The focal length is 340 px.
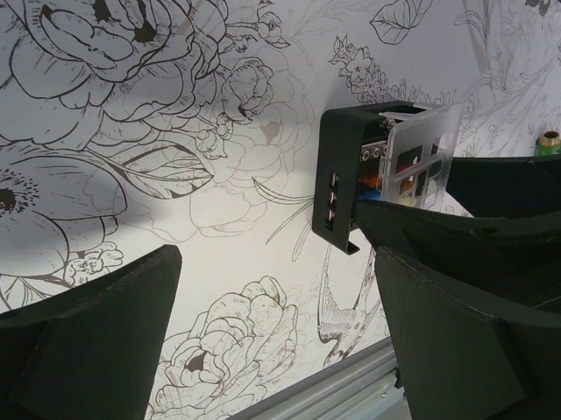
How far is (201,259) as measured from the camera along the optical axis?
0.191m

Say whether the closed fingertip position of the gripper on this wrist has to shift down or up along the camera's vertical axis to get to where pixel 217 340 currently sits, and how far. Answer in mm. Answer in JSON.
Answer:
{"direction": "down", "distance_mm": 68}

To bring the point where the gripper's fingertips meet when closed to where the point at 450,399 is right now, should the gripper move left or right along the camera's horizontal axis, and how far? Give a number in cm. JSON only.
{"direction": "right", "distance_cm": 4.9}

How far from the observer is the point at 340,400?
1.306ft

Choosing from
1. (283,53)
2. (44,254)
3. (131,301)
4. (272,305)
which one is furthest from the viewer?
(272,305)

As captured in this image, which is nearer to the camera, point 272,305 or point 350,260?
point 272,305

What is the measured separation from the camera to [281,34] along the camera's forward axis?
16.8 cm

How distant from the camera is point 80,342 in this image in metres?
0.075

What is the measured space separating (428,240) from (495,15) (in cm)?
24.1

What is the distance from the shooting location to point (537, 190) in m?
0.212

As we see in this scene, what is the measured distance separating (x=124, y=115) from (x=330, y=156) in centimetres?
11.5

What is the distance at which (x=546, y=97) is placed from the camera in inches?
17.62

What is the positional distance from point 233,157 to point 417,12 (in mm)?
161

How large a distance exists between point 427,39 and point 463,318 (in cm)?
22.8

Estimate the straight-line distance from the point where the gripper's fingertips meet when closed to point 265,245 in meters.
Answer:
0.070

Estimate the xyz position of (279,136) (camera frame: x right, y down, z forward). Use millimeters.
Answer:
(-1, -42, 192)

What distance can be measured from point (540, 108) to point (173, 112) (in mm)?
496

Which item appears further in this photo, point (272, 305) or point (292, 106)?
point (272, 305)

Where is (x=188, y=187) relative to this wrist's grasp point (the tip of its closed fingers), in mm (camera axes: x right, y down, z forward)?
(-39, -30, 19)

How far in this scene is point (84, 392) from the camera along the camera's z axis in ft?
0.255

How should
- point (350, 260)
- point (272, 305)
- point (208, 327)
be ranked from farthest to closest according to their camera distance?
1. point (350, 260)
2. point (272, 305)
3. point (208, 327)

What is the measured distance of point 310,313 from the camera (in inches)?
11.27

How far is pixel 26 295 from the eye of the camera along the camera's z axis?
14.1 centimetres

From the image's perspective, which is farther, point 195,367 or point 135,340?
point 195,367

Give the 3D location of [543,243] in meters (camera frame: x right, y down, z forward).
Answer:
(0.096, 0.012, 0.125)

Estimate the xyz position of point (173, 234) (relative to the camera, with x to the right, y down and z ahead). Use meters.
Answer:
(-0.054, 0.012, 0.174)

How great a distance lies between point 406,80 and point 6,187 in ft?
0.789
